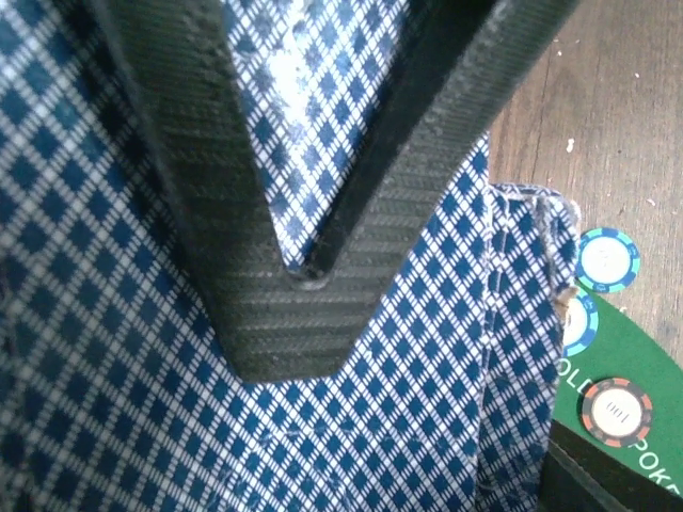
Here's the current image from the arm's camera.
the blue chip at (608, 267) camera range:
0.253 m
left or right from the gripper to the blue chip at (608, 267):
right
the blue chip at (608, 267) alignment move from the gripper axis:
right: 0.160 m / down: 0.039 m
